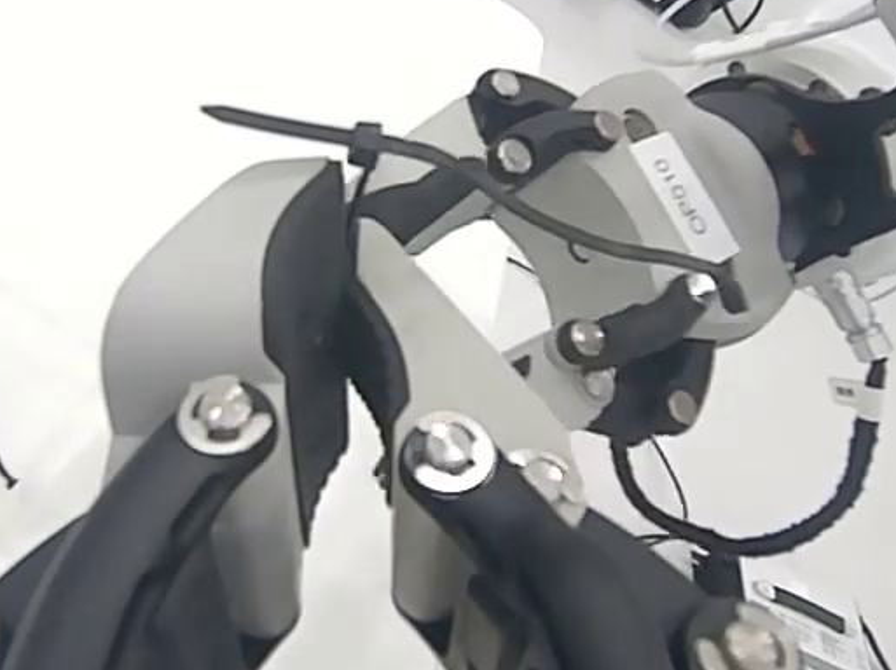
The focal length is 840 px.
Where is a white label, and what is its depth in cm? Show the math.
Pixel: (680, 189)
Opposite edges: (650, 135), (720, 262)
Size in the image = sqrt((720 - 650)**2 + (262 - 135)**2) = 145 px
Physical size ~ 3.5 cm
Depth = focal length * physical size / size in the image = 840 * 3.5 / 145 = 20.3 cm
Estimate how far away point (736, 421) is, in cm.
174.7
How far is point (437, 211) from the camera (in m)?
0.188
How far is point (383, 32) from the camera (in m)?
0.629
